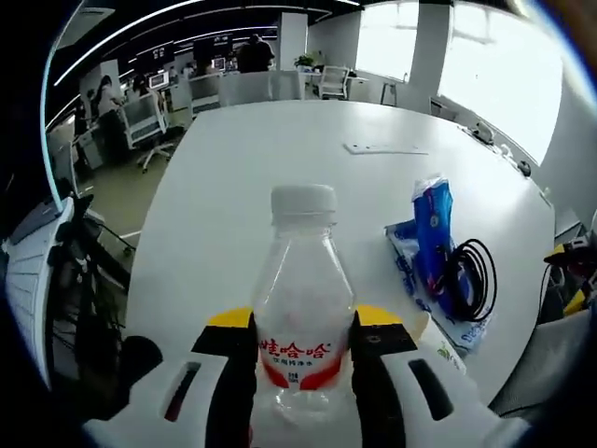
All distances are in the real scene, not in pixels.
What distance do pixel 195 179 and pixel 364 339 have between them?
1.284ft

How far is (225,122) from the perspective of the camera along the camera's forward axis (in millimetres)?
587

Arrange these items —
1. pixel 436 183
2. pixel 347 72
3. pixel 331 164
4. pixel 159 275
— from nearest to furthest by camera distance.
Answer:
pixel 436 183 < pixel 159 275 < pixel 331 164 < pixel 347 72

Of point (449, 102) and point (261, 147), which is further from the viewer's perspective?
point (449, 102)

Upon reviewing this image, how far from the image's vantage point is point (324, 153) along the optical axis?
432 mm

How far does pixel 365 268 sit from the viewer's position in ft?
0.76

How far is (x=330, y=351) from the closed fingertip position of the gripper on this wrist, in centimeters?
4.9

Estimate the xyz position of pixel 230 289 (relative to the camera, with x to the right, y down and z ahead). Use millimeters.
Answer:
(-84, 77, 203)

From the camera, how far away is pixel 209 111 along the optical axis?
0.73 metres

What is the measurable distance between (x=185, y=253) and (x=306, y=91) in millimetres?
3586

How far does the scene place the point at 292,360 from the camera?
7.8 cm

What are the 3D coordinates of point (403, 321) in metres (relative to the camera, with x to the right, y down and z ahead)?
(0.112, 0.113, 0.182)

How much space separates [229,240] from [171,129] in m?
3.06

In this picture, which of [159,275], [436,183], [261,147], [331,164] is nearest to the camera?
[436,183]

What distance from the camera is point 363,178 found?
36.8 centimetres

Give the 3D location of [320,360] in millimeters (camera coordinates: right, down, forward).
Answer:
(8, 67, 78)

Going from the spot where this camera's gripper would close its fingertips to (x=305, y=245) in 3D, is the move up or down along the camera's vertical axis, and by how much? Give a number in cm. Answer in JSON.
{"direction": "up", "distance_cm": 4.1}

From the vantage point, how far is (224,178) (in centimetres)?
34.8

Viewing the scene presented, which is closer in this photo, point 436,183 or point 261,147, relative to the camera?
point 436,183

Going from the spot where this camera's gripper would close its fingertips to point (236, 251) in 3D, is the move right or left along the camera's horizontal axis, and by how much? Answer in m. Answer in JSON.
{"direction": "left", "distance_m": 0.085}

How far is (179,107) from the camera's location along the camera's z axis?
348.3 cm

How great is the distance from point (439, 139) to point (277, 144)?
2.333 ft

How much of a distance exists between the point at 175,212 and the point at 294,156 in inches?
10.55

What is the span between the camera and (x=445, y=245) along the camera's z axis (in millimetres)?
197

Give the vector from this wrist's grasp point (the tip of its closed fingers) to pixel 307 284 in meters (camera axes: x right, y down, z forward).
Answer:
(0.004, -0.025, -0.047)

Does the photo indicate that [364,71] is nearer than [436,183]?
No

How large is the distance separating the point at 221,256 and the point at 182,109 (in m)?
4.97
